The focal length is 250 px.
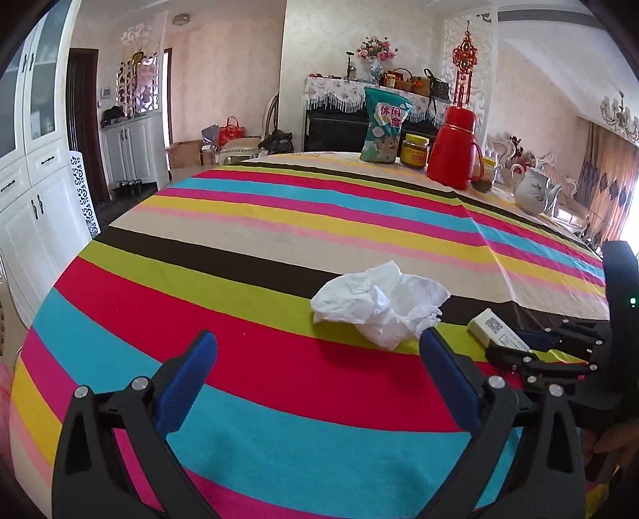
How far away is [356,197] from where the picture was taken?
43.7 centimetres

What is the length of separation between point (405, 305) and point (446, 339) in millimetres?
63

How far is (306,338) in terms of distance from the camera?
0.189 meters

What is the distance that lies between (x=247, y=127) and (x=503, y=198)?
3.690 m

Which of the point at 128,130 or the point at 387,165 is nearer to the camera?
the point at 387,165

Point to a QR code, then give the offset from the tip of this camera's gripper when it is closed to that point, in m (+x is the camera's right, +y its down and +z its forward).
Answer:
(495, 329), offset (0.167, 0.029, 0.052)

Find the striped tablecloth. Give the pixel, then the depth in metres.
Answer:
(279, 248), 0.288 metres

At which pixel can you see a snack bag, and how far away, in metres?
(385,126), 0.614 metres

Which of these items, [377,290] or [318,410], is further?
[377,290]

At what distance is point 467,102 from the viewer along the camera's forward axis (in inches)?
67.63

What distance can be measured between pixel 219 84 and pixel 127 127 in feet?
5.317

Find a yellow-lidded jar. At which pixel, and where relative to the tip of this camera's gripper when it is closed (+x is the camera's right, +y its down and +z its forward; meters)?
(415,149), offset (0.295, -0.375, 0.518)

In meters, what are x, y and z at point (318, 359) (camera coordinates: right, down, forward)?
(0.000, 0.073, 0.175)

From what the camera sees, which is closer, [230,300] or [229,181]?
[230,300]

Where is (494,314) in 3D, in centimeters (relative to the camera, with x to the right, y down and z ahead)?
(17.6, 5.2, 19.8)

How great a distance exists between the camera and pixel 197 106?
9.706 ft

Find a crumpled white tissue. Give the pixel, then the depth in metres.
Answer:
(382, 308), 0.163 metres

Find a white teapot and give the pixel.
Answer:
(533, 192)

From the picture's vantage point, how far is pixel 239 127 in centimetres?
325.6

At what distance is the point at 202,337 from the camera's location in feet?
0.328

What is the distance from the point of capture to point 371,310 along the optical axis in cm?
16.5

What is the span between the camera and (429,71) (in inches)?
72.44

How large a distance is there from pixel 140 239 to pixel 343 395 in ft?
1.060
